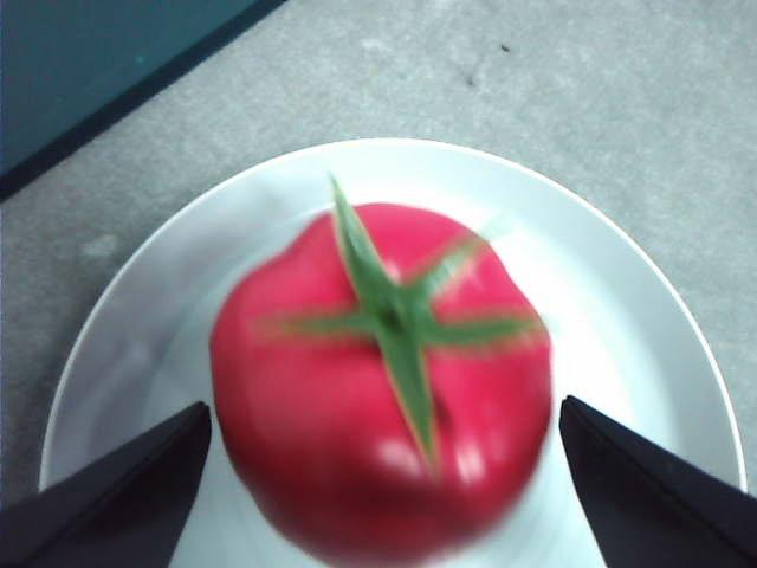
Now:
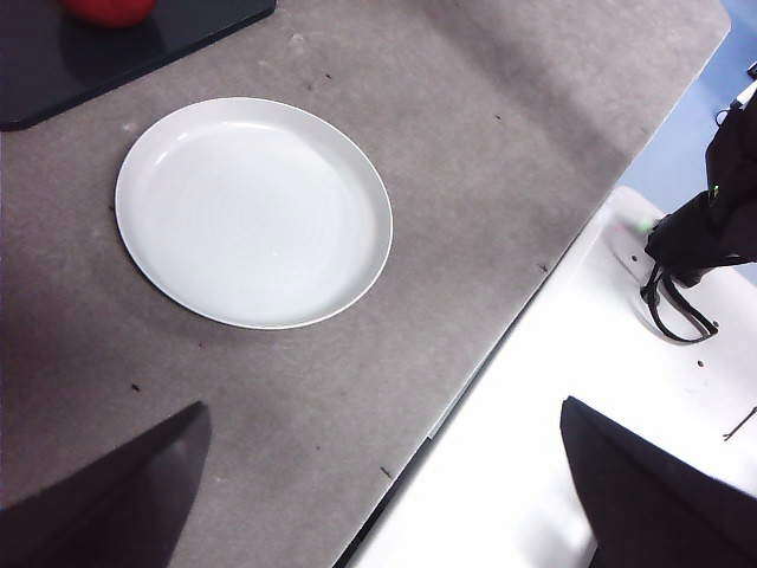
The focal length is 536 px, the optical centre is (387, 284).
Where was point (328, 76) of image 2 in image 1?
[504, 48]
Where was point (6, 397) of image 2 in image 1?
out of view
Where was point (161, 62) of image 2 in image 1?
[164, 78]
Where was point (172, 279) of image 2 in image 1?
out of view
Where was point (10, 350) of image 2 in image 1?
out of view
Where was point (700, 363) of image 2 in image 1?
out of view
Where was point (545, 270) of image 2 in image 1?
out of view
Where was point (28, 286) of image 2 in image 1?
out of view
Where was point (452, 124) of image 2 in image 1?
out of view
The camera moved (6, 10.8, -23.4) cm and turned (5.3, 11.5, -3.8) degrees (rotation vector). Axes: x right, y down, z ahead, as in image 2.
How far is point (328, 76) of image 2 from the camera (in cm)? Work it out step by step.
Same point in image 1: (504, 48)
Lens distortion: small
With the camera's turn undone = (504, 48) rotated by (-5.3, -11.5, 3.8) degrees = (405, 114)
Disparity in x = 405 - 328 = 77 px
Pixels from centre = 405 - 387 = 18 px
Depth = (focal length * move right - pixels from centre * move ahead) / disparity = (536 * 6 - 18 * (-23.4)) / 77 = (3216 - (-421.2)) / 77 = 3637.2 / 77 = 47.2 cm
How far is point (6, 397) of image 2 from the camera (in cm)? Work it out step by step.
Same point in image 1: out of view, so can't triangulate
Depth ~ 29.2 cm
